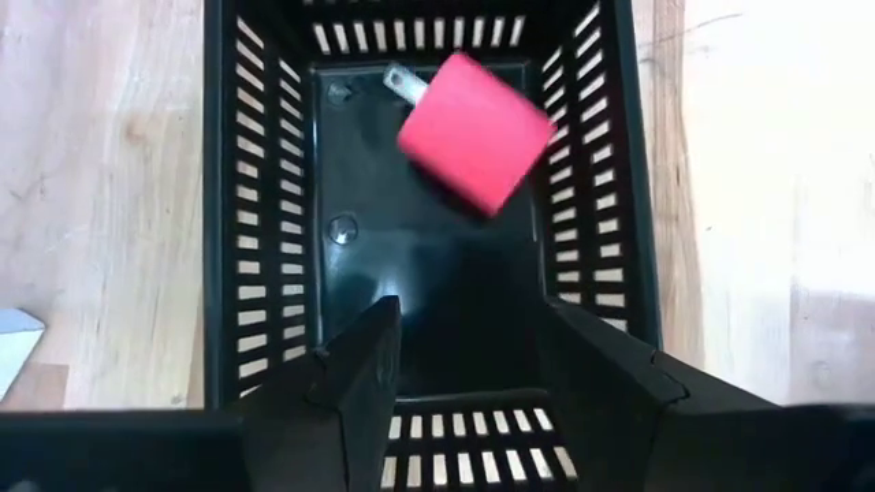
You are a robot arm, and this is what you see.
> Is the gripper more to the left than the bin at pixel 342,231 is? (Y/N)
N
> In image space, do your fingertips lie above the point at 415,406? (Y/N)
Y
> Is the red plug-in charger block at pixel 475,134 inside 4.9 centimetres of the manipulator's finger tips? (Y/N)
N
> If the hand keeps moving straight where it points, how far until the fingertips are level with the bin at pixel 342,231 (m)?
0.062 metres
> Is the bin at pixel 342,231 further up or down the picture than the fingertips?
up
